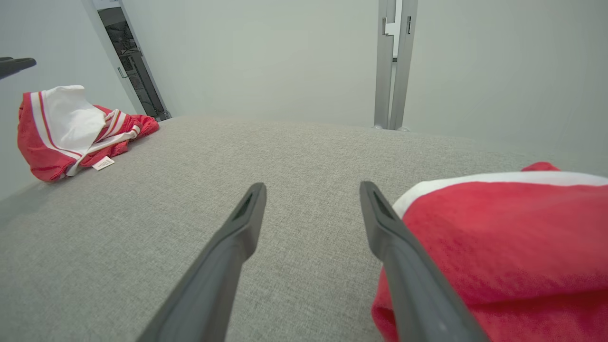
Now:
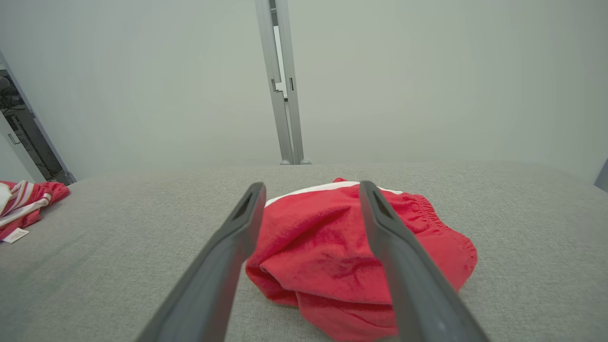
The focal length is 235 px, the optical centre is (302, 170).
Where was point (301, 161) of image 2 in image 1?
[397, 127]
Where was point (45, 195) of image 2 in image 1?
[134, 128]
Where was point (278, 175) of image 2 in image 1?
[387, 141]
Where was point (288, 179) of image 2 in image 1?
[403, 149]
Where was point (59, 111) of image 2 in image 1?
[161, 51]
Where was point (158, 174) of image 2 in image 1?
[242, 120]
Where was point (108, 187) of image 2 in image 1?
[192, 128]
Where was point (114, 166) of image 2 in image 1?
[204, 110]
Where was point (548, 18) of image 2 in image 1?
out of view
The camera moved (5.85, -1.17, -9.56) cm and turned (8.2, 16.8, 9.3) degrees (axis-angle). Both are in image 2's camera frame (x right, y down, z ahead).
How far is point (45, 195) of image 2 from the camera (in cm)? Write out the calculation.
Match in image 1: (134, 128)
Lens distortion: too large to triangulate
Estimated depth ≈ 39.6 cm
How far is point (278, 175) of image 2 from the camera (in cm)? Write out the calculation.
Match in image 1: (387, 141)
Lens distortion: small
Corrected for the turn = (387, 141) rotated by (-8.2, -16.8, -9.3) degrees = (312, 168)
Disparity in x = 312 - 278 = 34 px
Pixels from centre = 312 - 302 = 10 px
Depth = (focal length * move right - pixels from centre * move ahead) / disparity = (235 * 5.85 - 10 * (-9.56)) / 34 = (1374.75 - (-95.6)) / 34 = 1470.35 / 34 = 43.2 cm
